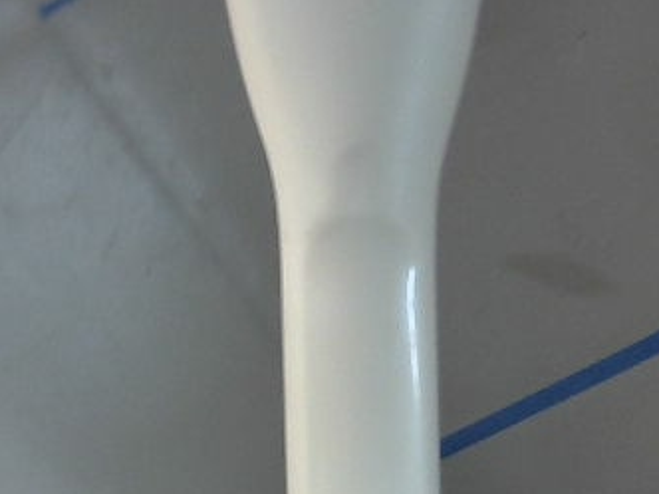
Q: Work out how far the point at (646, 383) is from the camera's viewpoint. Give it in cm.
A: 37.7
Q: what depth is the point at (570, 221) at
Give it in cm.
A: 35.3
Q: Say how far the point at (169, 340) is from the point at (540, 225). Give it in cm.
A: 15.2
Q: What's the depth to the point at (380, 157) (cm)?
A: 14.1
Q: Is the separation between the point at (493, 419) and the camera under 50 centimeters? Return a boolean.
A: true
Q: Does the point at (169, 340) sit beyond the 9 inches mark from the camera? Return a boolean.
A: true
